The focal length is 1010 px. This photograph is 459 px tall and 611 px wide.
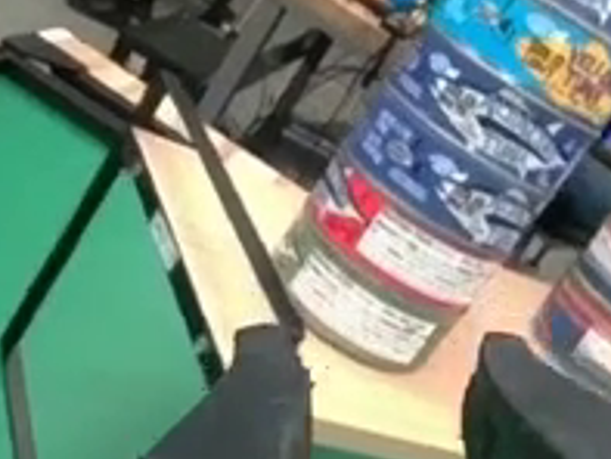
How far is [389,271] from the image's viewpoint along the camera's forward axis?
1.322 feet

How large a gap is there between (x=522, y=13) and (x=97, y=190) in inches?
9.61

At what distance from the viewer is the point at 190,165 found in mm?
493

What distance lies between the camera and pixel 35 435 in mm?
506

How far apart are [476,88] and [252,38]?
70.08 inches

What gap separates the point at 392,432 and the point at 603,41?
0.547 ft

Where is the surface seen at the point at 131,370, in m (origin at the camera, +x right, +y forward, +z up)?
(-0.104, 0.600, -0.084)

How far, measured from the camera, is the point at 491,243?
408 mm

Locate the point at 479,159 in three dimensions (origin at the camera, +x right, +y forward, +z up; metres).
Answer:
(0.066, 0.387, 0.027)

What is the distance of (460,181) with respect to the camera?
390 millimetres

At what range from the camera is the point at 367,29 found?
80.38 inches

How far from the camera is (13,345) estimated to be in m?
0.55

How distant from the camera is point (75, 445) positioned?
51.6cm

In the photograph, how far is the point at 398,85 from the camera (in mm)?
403

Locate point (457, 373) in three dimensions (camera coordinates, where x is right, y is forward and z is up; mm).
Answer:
(70, 464, -66)

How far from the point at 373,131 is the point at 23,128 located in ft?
1.49

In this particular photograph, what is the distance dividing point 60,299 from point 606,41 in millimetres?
380

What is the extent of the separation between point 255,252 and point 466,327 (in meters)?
0.19
